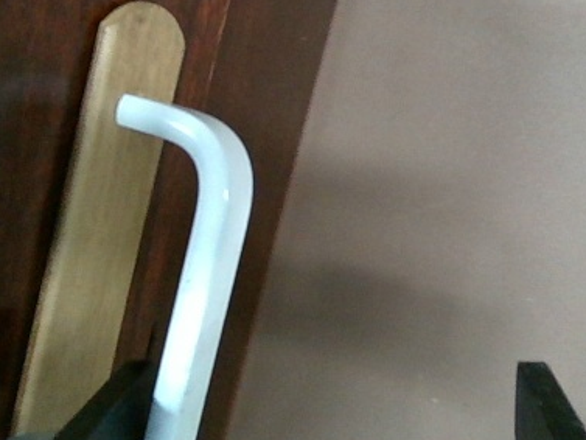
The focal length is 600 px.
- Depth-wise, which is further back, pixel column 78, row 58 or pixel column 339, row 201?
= pixel column 339, row 201
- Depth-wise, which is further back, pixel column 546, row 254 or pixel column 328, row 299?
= pixel column 328, row 299
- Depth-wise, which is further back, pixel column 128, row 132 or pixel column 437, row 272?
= pixel column 437, row 272
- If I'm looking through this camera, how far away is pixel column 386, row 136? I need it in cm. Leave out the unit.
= 27.2
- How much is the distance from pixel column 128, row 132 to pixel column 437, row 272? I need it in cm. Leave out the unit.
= 16.5
